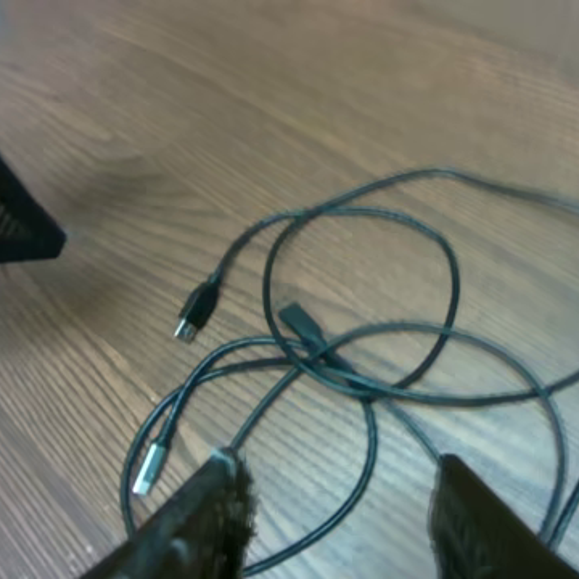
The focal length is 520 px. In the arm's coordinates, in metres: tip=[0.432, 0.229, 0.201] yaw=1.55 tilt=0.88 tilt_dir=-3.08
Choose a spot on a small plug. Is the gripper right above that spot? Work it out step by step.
Small plug: pixel (200, 304)
Spot straight below the gripper: (388, 518)
Error right in the picture ≈ -0.120 m
Error up in the picture ≈ 0.129 m
Picture right, in the arm's axes = (cos(yaw), sin(yaw)) = (cos(1.55), sin(1.55)) = (0.021, 1.000)
Picture up, in the arm's axes = (-sin(yaw), cos(yaw)) = (-1.000, 0.021)
Move = error right · picture right + error up · picture up = -0.120 · (0.021, 1.000) + 0.129 · (-1.000, 0.021) = (-0.132, -0.117) m
Goal = tip + move = (0.432, 0.229) + (-0.132, -0.117) = (0.300, 0.112) m
Length of the move = √((-0.132)² + (-0.117)²) = 0.176 m
Lined up (within 0.02 m)? 0.176 ≥ 0.02, so no
